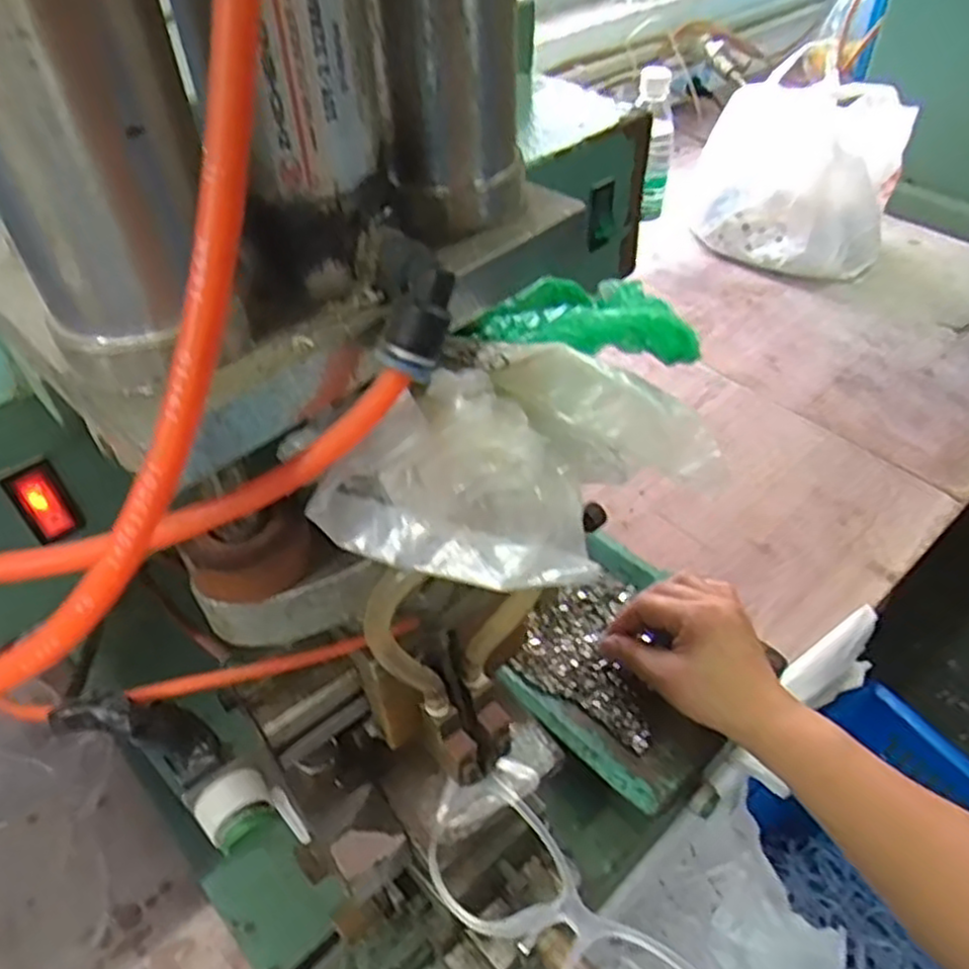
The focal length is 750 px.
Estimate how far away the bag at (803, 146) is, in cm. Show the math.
Endpoints: (817, 42), (755, 268)
Real size ≈ 28.2 cm
Apparent size = sqrt((817 - 755)^2 + (268 - 42)^2) = 234 px
Distance = focal length * real size / apparent size = 750 * 28.2 / 234 = 90.4 cm
